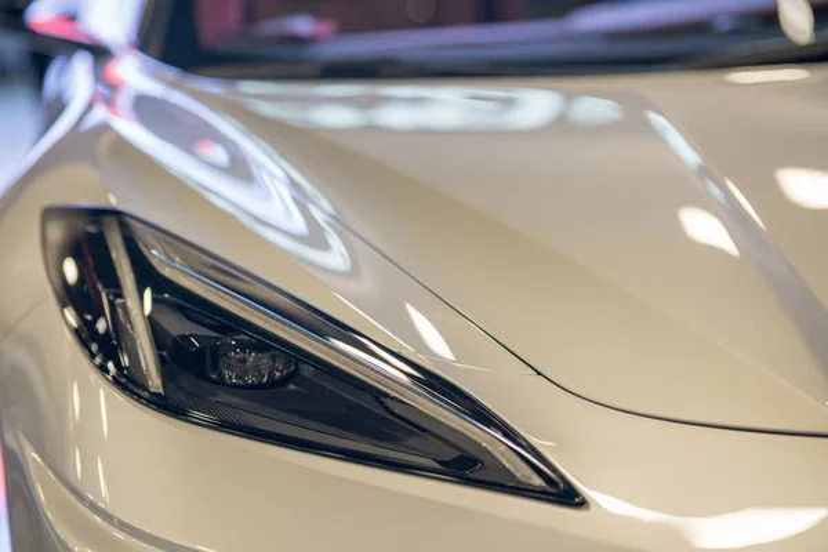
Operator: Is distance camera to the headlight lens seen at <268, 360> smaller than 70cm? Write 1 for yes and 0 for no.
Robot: 0
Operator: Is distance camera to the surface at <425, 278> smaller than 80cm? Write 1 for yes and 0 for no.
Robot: 0
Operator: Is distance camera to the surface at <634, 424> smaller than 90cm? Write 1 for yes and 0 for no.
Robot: 0
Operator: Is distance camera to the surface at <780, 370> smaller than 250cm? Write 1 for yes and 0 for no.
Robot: 1
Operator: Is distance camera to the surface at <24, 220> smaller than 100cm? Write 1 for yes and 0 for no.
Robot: 0
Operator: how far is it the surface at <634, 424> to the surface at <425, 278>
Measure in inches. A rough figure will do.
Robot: Roughly 9in in a straight line.
